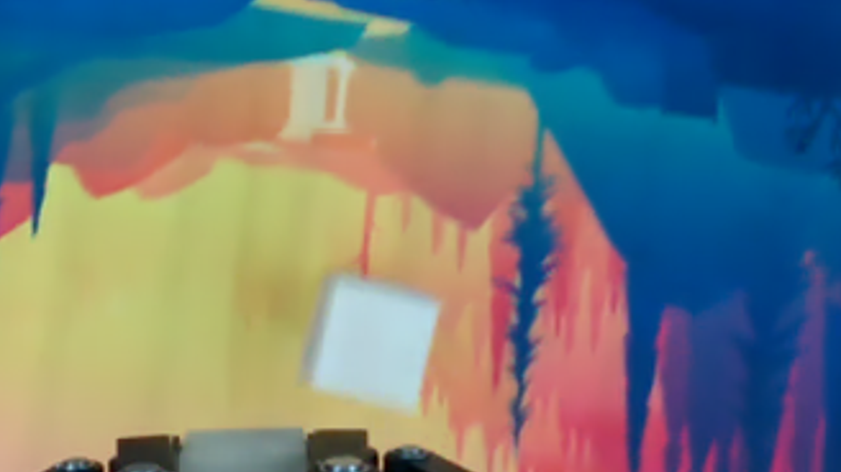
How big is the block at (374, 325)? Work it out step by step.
Physical size ≈ 3.3 cm
Edge pixels: (358, 399), (384, 284)
Size in the image = √((384 − 358)² + (399 − 284)²) = 118 px
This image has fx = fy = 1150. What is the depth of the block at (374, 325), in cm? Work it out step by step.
Distance from the camera = focal length × physical size / size in the image = 1150 × 3.3 / 118 = 32.2 cm
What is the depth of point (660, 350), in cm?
41.2
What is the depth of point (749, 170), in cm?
41.1
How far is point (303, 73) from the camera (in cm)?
41.5
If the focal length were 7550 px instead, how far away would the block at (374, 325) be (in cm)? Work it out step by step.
Distance from the camera = focal length × physical size / size in the image = 7550 × 3.3 / 118 = 211.1 cm
